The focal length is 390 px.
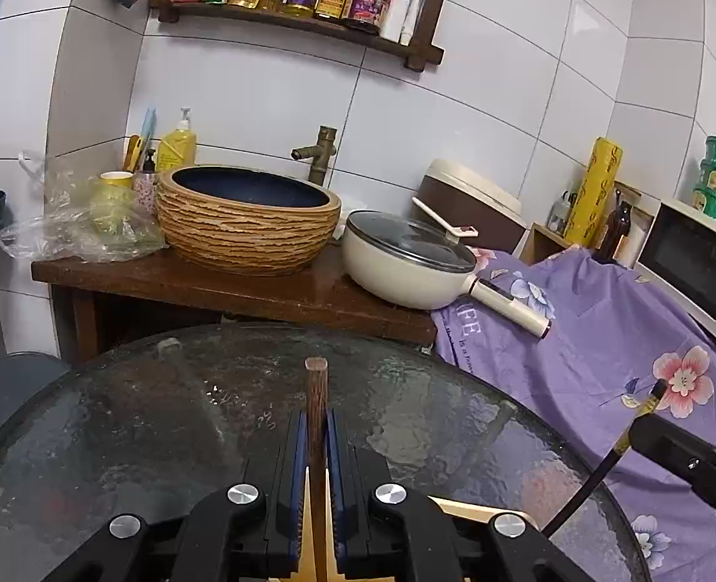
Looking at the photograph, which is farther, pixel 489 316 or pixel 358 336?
pixel 489 316

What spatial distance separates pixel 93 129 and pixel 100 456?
28.99 inches

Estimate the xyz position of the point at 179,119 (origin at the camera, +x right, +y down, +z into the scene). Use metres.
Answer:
(-0.461, -0.468, 0.870)

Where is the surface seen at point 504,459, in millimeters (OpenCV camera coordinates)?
(200, 217, 447)

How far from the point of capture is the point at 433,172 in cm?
93.3

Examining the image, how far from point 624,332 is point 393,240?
0.61 m

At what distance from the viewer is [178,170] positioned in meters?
0.74

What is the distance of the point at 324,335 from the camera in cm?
60.1

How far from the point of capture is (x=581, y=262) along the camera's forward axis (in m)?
0.95

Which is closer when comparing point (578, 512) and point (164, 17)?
point (578, 512)

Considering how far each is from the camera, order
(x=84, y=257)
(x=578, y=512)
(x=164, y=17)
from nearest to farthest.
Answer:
(x=578, y=512)
(x=84, y=257)
(x=164, y=17)

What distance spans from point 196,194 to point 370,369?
407 millimetres

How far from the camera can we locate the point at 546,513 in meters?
0.37

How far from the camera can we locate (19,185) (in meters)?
0.50

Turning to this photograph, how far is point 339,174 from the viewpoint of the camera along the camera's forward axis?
1.03 m

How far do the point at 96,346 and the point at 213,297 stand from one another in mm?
297

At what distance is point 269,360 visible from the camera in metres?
0.50

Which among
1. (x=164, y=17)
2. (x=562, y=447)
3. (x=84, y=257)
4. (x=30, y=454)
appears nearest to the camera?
(x=30, y=454)

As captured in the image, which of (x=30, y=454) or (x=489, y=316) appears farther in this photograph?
(x=489, y=316)

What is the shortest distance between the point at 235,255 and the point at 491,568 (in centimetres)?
64.9

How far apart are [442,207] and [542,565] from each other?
902 mm

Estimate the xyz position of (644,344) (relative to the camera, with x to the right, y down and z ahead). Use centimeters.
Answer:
(67.3, 10.6, 70.4)

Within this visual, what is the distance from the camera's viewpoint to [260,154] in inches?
37.93
